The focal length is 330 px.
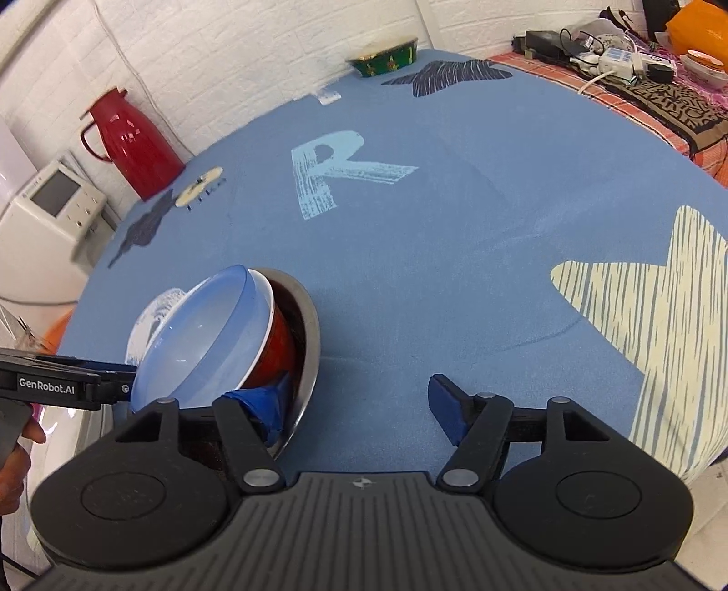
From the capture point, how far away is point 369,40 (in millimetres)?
638

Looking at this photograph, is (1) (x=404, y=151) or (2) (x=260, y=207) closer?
(1) (x=404, y=151)

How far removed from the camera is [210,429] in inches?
3.20

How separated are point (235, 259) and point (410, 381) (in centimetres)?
22.0

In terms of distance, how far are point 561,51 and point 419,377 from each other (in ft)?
2.725

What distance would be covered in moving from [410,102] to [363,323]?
357 mm

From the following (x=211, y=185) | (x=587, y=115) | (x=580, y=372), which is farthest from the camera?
(x=211, y=185)

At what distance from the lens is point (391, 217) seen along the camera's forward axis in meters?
0.261

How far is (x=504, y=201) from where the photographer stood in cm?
22.8

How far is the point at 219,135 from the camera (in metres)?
0.723

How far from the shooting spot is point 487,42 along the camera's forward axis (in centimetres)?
66.6

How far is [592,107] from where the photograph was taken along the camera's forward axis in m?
0.268

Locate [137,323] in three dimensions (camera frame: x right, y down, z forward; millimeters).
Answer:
(-259, 31, 322)

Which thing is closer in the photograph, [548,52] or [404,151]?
[404,151]

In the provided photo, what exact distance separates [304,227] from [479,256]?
0.161 meters

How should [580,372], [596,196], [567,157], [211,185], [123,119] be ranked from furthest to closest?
[123,119] → [211,185] → [567,157] → [596,196] → [580,372]

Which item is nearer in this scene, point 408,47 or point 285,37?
point 408,47

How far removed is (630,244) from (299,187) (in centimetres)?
32.0

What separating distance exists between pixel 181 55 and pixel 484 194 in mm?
772

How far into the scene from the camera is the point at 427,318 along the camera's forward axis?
0.631ft

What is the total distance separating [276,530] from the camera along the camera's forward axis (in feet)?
0.140

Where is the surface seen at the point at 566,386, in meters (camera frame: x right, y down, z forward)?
(0.096, 0.043, 0.137)

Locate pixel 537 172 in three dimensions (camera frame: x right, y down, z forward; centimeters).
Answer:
(13.9, -10.0, 23.5)
